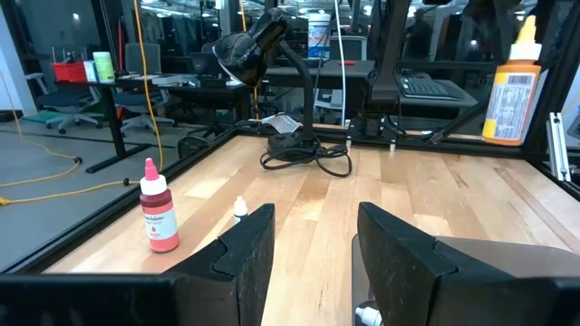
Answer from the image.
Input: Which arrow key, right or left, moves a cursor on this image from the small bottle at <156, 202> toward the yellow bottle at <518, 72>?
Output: right
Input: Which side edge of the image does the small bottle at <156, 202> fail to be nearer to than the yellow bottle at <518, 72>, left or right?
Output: right
